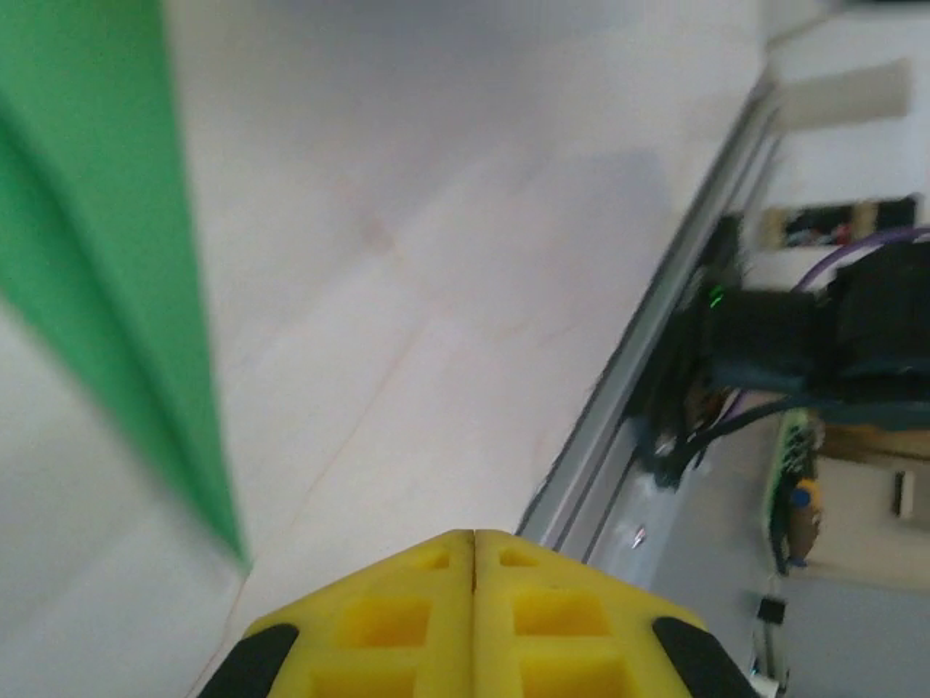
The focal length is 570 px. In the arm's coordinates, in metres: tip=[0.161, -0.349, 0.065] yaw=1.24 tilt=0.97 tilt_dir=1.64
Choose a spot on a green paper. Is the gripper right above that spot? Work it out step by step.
Green paper: at (98, 261)
Spot straight below the gripper: (280, 492)
Offset right in the image ≈ -0.033 m
Offset up in the image ≈ 0.050 m
Image right, in the arm's axes = (cos(yaw), sin(yaw)) = (cos(1.24), sin(1.24)) = (0.325, 0.946)
Image up, in the arm's axes = (-sin(yaw), cos(yaw)) = (-0.946, 0.325)
Move = offset right · image right + offset up · image up = -0.033 · (0.325, 0.946) + 0.050 · (-0.946, 0.325) = (-0.058, -0.015) m
Goal = tip + move = (0.161, -0.349) + (-0.058, -0.015) = (0.103, -0.364) m
Length of the move = √((-0.058)² + (-0.015)²) = 0.060 m
Lined up (within 0.02 m)? 0.060 ≥ 0.02, so no
